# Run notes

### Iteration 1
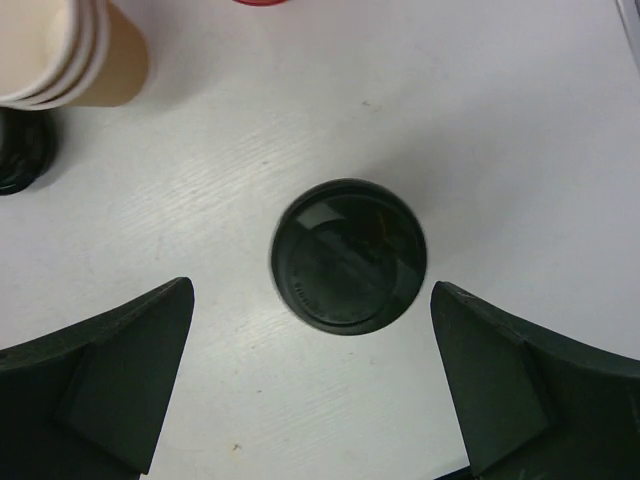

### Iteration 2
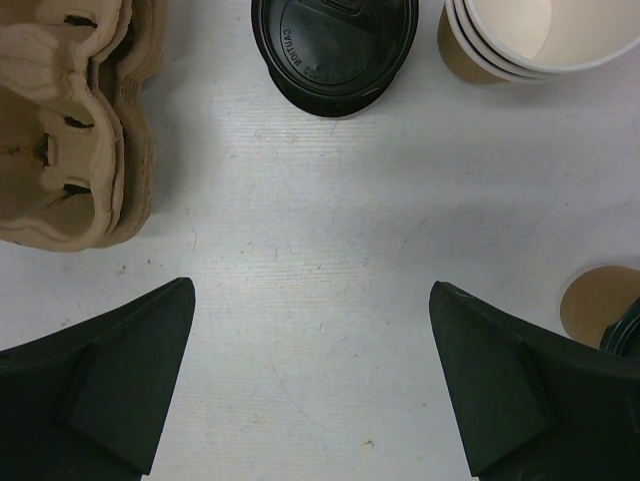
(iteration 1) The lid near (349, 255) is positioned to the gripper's right.

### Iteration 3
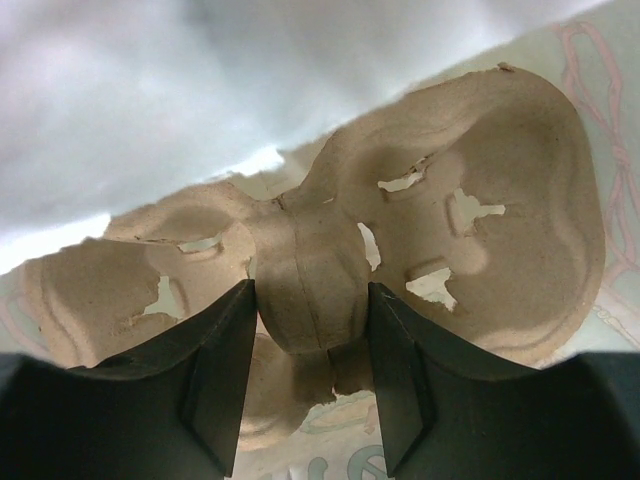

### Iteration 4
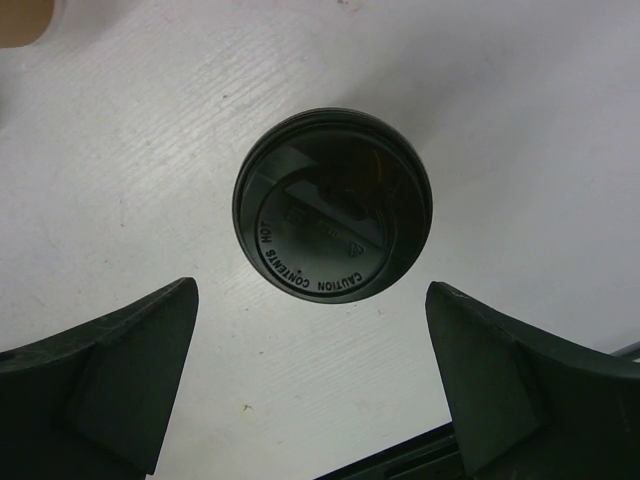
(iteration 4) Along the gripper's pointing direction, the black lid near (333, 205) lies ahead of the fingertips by 3.5 cm.
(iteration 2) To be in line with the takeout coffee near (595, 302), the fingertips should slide 18.1 cm right.
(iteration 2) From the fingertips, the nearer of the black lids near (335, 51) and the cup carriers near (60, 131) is the black lids.
